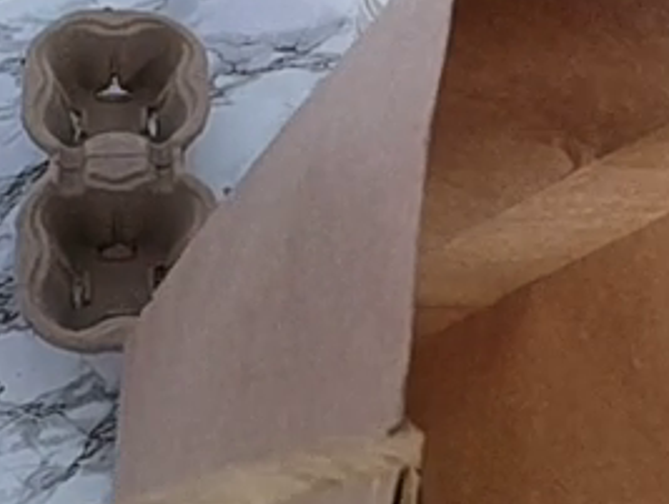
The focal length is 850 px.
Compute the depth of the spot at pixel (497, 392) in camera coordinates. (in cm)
25cm

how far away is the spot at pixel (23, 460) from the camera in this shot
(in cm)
40cm

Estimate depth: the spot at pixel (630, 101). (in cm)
18cm

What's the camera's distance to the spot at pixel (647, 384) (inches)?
8in

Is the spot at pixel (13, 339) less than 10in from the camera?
no

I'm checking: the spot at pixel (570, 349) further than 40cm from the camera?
no

